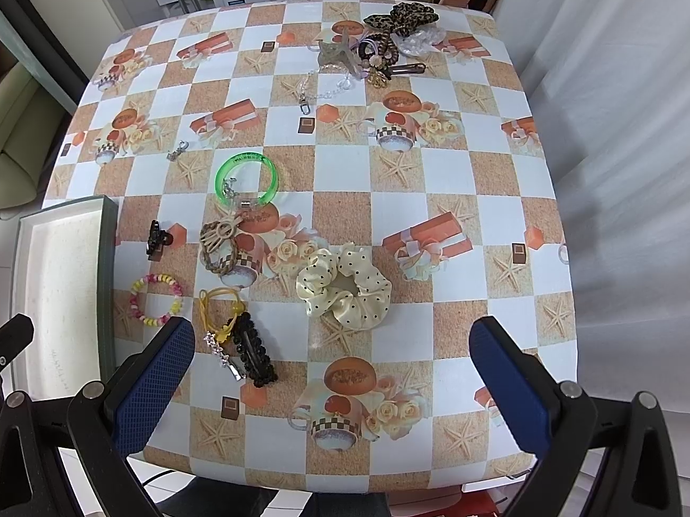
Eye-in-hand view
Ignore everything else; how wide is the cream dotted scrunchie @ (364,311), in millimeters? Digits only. 96
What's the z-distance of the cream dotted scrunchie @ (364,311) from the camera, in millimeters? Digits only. 315
